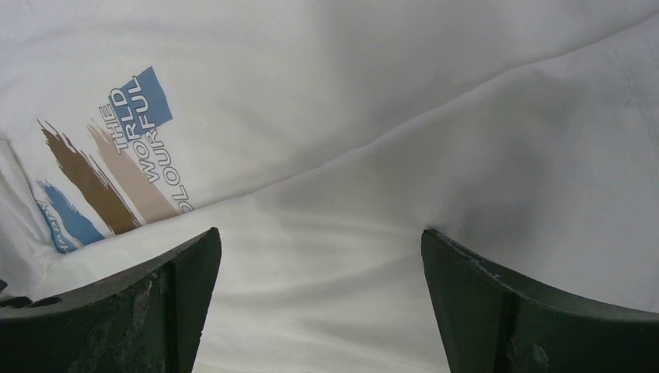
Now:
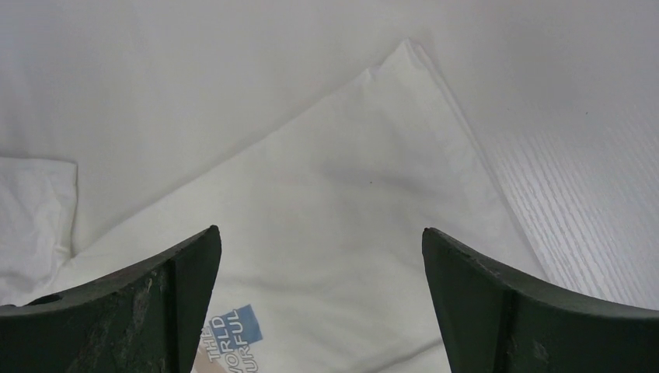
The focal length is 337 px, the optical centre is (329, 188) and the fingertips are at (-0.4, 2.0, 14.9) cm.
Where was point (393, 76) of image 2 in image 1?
out of view
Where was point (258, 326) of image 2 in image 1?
[165, 100]
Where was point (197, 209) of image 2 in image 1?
out of view
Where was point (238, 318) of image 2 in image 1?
[141, 90]
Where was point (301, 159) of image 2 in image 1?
out of view
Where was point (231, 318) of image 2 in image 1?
[132, 90]
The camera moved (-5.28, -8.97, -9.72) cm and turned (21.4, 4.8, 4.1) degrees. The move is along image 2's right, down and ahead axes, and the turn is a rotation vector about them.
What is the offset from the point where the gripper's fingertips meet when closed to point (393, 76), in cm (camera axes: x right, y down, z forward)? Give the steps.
Same point in image 1: out of view, so can't triangulate
Depth by eye: about 25.2 cm
Right of the camera = (x - centre x) * depth / focal length = (393 - 329) * 25.2 / 337 = 4.8 cm
Down from the camera = (y - centre y) * depth / focal length = (76 - 188) * 25.2 / 337 = -8.4 cm
Offset = (right, down, depth) - fingertips = (4.8, -8.4, 25.2) - (-0.4, 2.0, 14.9) = (5.2, -10.4, 10.3) cm
Between the fingers? no
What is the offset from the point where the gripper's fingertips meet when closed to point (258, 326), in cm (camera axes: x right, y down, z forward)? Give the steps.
Same point in image 1: (165, 100)
Lens distortion: small
With the camera's turn undone = (165, 100) rotated by (-21.4, -4.8, -4.1) degrees = (131, 240)
Disparity in x = 131 - 258 = -127 px
Pixels from centre = 131 - 329 = -198 px
Depth = (focal length * move right - pixels from centre * move ahead) / disparity = (337 * (-5.28) - (-198) * (-9.72)) / (-127) = (-1779.36 - 1924.56) / (-127) = -3703.92 / (-127) = 29.2 cm
Right of the camera = (x - centre x) * depth / focal length = (258 - 329) * 29.2 / 337 = -6.2 cm
Down from the camera = (y - centre y) * depth / focal length = (326 - 188) * 29.2 / 337 = 12.0 cm
Offset = (right, down, depth) - fingertips = (-6.2, 12.0, 29.2) - (-0.4, 2.0, 14.9) = (-5.8, 10.0, 14.3) cm
Between the fingers? no
